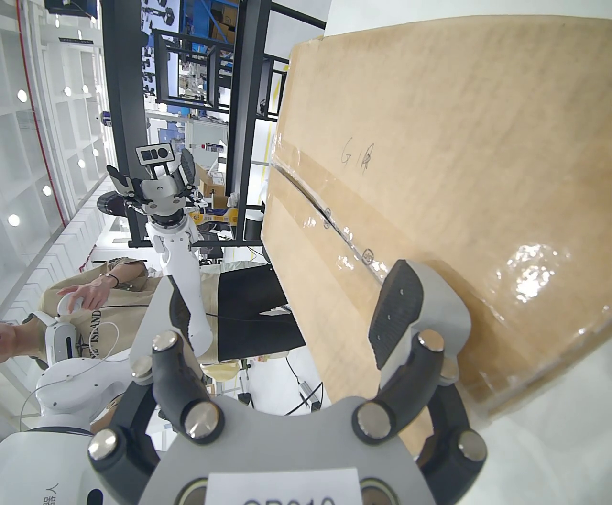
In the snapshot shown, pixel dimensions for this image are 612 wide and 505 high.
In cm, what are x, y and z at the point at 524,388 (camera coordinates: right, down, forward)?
(6.8, 4.2, 6.6)

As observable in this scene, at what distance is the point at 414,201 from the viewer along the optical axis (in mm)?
104

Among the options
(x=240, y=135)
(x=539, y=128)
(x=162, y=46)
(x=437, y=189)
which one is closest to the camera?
(x=539, y=128)

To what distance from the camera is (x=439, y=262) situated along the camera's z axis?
93mm

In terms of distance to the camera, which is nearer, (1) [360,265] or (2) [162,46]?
(1) [360,265]

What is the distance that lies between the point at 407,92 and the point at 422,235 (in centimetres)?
7.4

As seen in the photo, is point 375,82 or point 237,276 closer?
point 375,82

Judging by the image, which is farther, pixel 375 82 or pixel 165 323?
pixel 375 82

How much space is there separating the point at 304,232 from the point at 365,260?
8.5cm

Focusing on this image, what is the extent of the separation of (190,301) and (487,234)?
61.3cm

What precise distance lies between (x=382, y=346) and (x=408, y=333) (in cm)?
1.7

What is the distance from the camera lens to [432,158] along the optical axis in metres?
0.10

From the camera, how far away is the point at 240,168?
0.75m

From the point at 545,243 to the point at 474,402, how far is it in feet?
0.20

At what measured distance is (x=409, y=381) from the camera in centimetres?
6.3

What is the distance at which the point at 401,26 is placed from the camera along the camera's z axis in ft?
0.37

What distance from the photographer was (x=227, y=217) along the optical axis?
80.9 centimetres

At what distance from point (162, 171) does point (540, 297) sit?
21.93 inches

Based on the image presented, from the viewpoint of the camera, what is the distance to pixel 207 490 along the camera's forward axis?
0.04 metres

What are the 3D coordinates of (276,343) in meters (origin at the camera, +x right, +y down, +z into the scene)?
(-0.097, 0.332, 0.818)

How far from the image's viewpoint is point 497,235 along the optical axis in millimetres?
80

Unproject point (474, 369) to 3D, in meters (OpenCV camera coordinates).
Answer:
(0.062, 0.043, 0.081)

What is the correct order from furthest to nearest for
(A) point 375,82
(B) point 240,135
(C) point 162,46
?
(C) point 162,46
(B) point 240,135
(A) point 375,82
